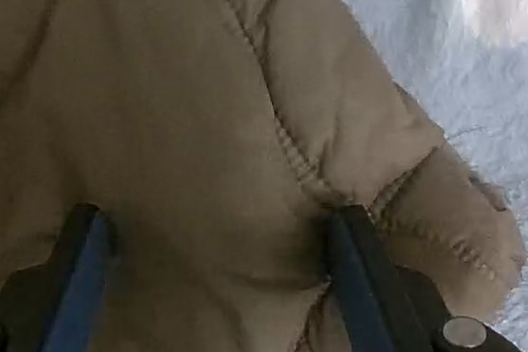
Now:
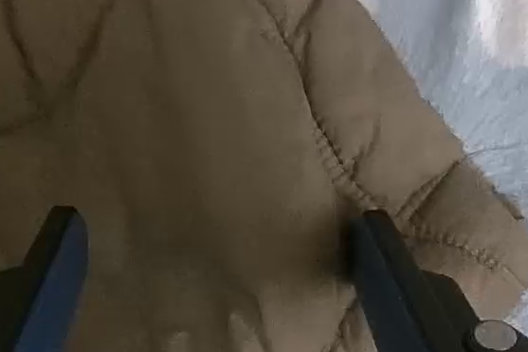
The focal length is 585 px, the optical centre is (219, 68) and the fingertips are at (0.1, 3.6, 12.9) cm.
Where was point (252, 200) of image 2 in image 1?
[214, 196]
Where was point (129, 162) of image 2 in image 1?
[79, 159]
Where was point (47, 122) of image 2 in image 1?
out of view
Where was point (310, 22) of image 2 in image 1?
[270, 12]
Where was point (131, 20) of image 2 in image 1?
[81, 7]
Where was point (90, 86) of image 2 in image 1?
[39, 78]
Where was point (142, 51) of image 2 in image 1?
[93, 40]
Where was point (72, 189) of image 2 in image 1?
[22, 184]
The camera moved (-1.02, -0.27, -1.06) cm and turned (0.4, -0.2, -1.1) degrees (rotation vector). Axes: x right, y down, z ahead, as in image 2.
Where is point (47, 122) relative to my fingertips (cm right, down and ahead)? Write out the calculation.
Match in image 1: out of view, so can't triangulate
Estimated depth ≈ 14.9 cm
Right of the camera = (x − centre x) × depth / focal length = (47 − 219) × 14.9 / 585 = -4.4 cm
Down from the camera = (y − centre y) × depth / focal length = (122 − 68) × 14.9 / 585 = 1.4 cm
Offset = (right, down, depth) − fingertips = (-4.4, 1.4, 14.9) − (0.1, 3.6, 12.9) = (-4.5, -2.2, 2.0) cm
Is that point where the fingertips would close? no
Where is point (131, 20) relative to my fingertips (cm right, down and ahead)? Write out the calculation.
Match in image 1: (81, 7)
Lens distortion: small
Without the rotation = (81, 7) rotated by (-0.4, 0.2, 1.1) degrees = (84, 9)
Parallax in x = 84 − 131 = -47 px
Pixels from centre = 84 − 219 = -135 px
Depth = (focal length × move right − pixels from centre × move ahead) / parallax = (585 × (-1.02) − (-135) × (-1.06)) / (-47) = (-596.7 − 143.1) / (-47) = -739.8 / (-47) = 15.7 cm
Right of the camera = (x − centre x) × depth / focal length = (131 − 219) × 15.7 / 585 = -2.4 cm
Down from the camera = (y − centre y) × depth / focal length = (20 − 68) × 15.7 / 585 = -1.3 cm
Offset = (right, down, depth) − fingertips = (-2.4, -1.3, 15.7) − (0.1, 3.6, 12.9) = (-2.5, -4.9, 2.8) cm
Is that point where the fingertips would close? no
